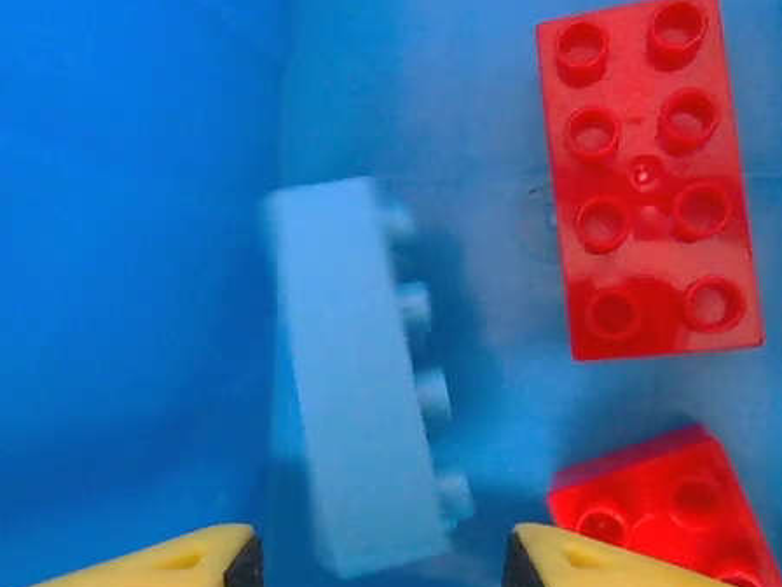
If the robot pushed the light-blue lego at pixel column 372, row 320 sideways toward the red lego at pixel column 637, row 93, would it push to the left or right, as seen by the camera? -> right
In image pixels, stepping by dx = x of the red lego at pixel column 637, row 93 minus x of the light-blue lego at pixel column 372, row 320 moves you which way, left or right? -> right
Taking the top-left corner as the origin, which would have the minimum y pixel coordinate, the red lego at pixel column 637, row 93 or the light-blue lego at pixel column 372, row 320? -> the red lego
